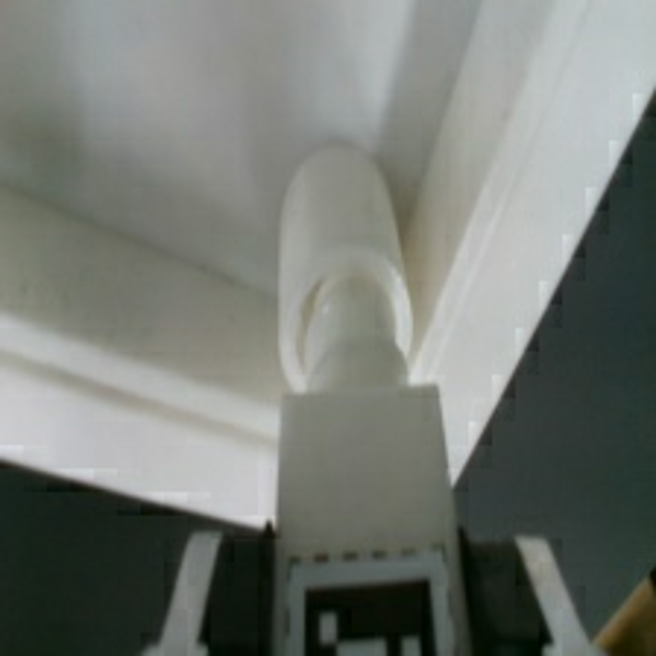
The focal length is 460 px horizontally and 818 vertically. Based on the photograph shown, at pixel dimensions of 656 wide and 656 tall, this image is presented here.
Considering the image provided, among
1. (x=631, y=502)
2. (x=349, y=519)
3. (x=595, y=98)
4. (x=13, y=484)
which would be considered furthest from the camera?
(x=631, y=502)

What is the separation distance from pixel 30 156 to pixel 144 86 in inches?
1.28

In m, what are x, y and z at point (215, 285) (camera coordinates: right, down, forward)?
(-0.034, -0.006, 0.133)

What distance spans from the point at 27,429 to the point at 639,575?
26.1cm

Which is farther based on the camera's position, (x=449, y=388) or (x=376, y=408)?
(x=449, y=388)

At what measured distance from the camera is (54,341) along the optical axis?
0.108 metres

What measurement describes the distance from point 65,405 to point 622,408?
0.189 m

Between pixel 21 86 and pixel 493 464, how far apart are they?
17.0 centimetres

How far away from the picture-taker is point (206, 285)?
131 mm

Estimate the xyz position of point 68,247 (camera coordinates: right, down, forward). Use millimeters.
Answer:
(-67, -11, 118)

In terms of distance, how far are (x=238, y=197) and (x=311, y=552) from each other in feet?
0.236

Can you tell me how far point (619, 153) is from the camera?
10.0 centimetres

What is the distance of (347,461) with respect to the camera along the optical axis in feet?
0.242

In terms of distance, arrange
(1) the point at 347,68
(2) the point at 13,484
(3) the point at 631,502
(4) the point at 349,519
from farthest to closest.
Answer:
(3) the point at 631,502, (2) the point at 13,484, (1) the point at 347,68, (4) the point at 349,519

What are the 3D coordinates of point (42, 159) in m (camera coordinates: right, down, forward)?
(-0.074, -0.023, 0.118)

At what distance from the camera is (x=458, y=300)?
112 mm

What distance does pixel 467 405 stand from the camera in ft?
0.416

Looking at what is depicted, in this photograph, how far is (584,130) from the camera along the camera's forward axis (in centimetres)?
9.7

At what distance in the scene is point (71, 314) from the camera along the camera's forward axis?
4.33 inches

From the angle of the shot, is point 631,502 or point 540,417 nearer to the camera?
point 540,417

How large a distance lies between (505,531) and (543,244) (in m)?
0.119

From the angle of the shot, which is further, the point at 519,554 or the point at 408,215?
the point at 408,215

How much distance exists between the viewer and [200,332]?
0.404 feet
